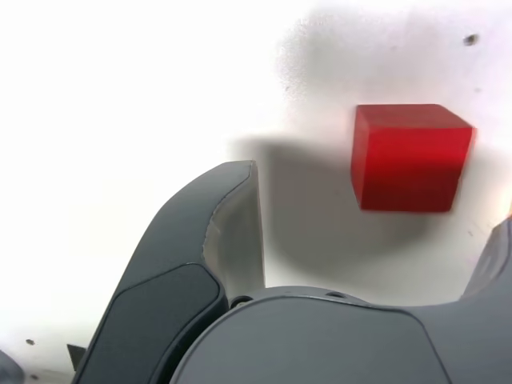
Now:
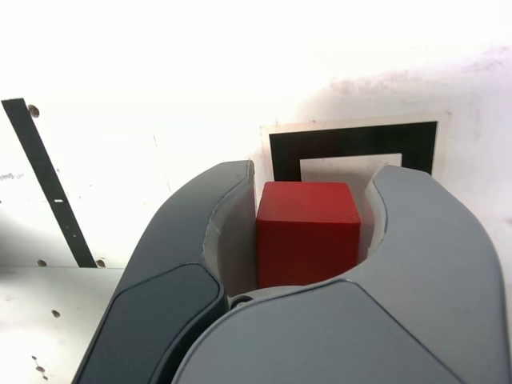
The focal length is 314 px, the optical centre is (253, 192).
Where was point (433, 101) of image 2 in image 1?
out of view
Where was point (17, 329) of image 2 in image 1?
out of view
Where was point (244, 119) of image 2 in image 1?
out of view
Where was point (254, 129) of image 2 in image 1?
out of view
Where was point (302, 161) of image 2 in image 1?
out of view
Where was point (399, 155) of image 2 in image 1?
out of view
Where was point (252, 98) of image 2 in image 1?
out of view
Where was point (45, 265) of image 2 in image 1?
out of view
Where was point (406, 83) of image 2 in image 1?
out of view
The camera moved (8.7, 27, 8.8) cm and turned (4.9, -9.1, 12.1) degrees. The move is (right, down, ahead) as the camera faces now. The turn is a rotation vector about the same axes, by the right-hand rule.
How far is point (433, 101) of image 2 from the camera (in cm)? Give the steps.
In image 1: out of view, so can't triangulate
Estimated depth ≈ 17.3 cm
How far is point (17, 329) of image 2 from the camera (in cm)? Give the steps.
In image 1: out of view, so can't triangulate
Estimated depth ≈ 34.8 cm
